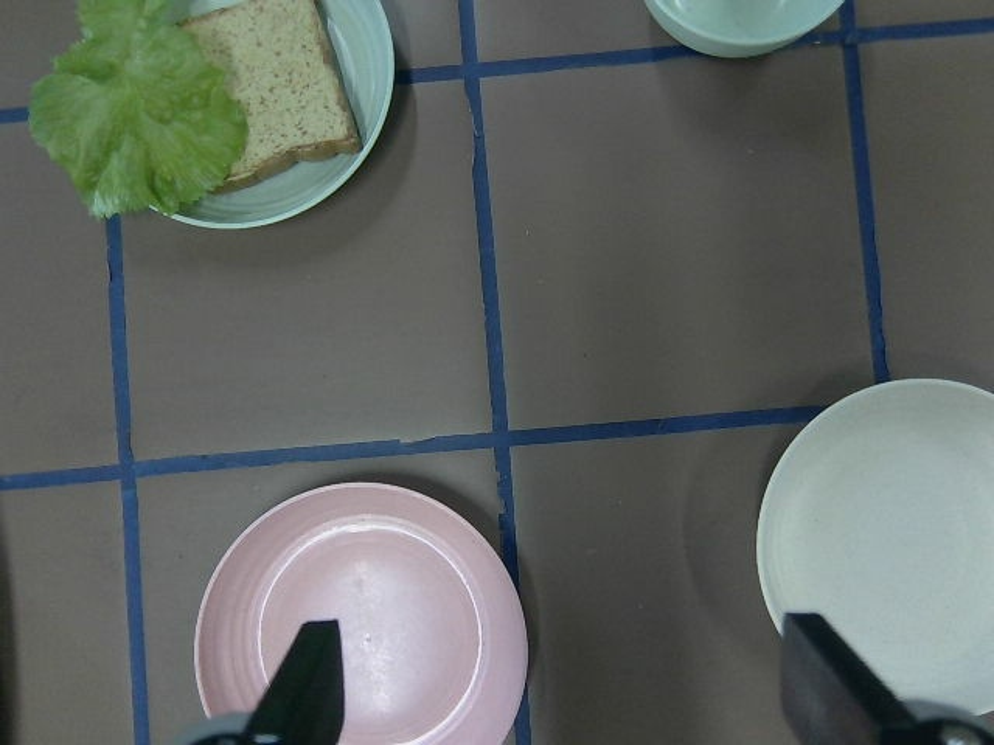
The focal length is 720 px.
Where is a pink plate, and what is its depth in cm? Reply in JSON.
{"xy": [362, 613], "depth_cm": 46.0}
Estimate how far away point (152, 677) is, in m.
0.463
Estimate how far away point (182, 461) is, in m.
0.468
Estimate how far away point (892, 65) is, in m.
0.464
